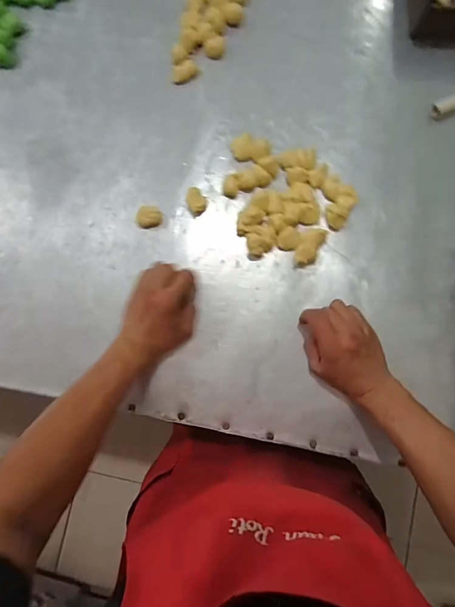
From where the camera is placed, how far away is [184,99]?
0.61 meters

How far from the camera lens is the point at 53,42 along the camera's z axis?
2.102 ft

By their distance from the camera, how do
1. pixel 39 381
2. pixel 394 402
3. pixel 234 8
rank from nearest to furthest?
pixel 394 402 < pixel 39 381 < pixel 234 8

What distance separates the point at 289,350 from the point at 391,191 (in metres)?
0.29

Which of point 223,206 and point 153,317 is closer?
point 153,317

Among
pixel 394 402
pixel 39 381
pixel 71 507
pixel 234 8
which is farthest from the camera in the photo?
pixel 71 507

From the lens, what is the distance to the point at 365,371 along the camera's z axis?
485mm

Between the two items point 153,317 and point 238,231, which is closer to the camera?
point 153,317

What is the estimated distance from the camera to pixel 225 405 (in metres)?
0.55

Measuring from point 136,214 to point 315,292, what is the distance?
0.30 m

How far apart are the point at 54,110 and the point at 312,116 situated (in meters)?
0.43

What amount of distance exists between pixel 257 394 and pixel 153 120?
46.3cm

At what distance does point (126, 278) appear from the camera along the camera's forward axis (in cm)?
57.3

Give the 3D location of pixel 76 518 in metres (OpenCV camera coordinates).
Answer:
(-0.569, 0.808, 1.407)

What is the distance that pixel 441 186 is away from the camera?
569mm

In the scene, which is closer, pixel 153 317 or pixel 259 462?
pixel 153 317

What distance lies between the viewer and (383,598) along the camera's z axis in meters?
0.22

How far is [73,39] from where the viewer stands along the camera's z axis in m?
0.64

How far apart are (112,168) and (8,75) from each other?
25.2 centimetres

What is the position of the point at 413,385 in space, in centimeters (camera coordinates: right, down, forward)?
(27.0, 11.8, 54.2)

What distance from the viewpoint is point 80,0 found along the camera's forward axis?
0.65 m

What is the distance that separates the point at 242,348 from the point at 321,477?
9.24 inches

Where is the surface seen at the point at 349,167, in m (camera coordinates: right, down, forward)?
(0.191, -0.212, 0.582)
